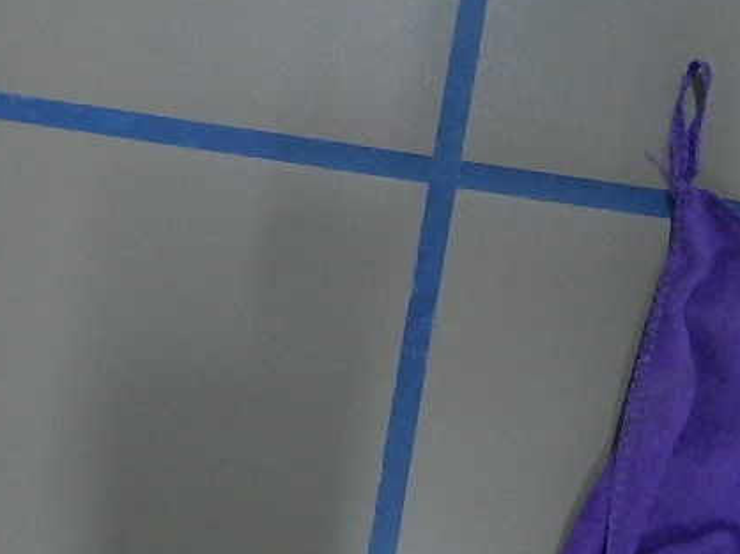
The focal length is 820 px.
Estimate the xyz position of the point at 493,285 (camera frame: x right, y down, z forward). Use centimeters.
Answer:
(4.4, 0.3, 29.0)

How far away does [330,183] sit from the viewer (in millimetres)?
295

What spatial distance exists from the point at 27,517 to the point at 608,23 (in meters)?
0.274

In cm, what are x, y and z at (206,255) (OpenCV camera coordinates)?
(-5.9, -0.8, 29.7)

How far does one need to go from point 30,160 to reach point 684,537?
0.268 meters

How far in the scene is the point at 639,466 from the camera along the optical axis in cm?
27.4

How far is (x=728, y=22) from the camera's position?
0.290m

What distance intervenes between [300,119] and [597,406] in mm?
148

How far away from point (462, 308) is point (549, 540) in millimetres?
87

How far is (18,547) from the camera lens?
0.295 m

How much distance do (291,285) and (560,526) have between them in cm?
12.7

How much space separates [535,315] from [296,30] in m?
0.134

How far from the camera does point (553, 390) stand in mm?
288

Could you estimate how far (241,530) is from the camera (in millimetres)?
291

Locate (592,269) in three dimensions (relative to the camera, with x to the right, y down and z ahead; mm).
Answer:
(79, -2, 289)

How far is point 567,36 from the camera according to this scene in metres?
0.293

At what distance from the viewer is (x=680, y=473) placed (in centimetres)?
27.8

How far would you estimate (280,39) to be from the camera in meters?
0.299
